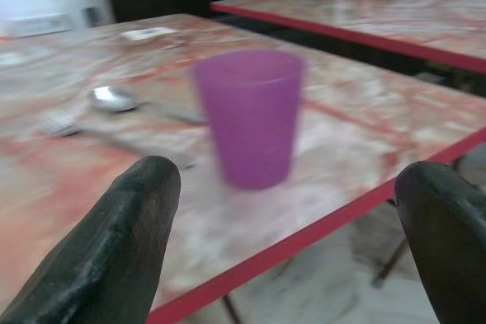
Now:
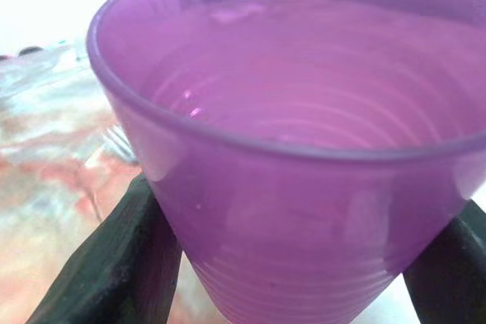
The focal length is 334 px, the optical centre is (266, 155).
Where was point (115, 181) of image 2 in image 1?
[47, 149]
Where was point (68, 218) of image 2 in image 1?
[9, 172]
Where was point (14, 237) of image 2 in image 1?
out of view
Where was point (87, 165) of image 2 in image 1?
[19, 140]
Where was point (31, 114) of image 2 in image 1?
out of view
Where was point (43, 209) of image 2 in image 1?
out of view
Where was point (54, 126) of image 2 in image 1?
out of view
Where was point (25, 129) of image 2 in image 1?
out of view
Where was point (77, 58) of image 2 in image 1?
out of view
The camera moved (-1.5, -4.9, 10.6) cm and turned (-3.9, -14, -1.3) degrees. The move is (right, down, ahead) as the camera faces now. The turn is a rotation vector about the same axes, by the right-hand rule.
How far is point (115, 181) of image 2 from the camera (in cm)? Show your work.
In image 1: (47, 149)
Lens distortion: small
Corrected for the turn = (47, 149) rotated by (3.9, 14, 1.3) degrees = (149, 125)
Shift in y = 125 − 181 = -56 px
Pixels from centre = 125 − 155 = -30 px
Depth = (focal length × move down − pixels from centre × move ahead) / shift = (334 × (-4.9) − (-30) × 10.6) / (-56) = (-1636.6 − (-318)) / (-56) = -1318.6 / (-56) = 23.5 cm
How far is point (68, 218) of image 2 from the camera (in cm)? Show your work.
In image 1: (9, 172)
Lens distortion: small
Corrected for the turn = (9, 172) rotated by (3.9, 14, 1.3) degrees = (120, 144)
Shift in y = 144 − 218 = -74 px
Pixels from centre = 144 − 155 = -11 px
Depth = (focal length × move down − pixels from centre × move ahead) / shift = (334 × (-4.9) − (-11) × 10.6) / (-74) = (-1636.6 − (-116.6)) / (-74) = -1520 / (-74) = 20.5 cm
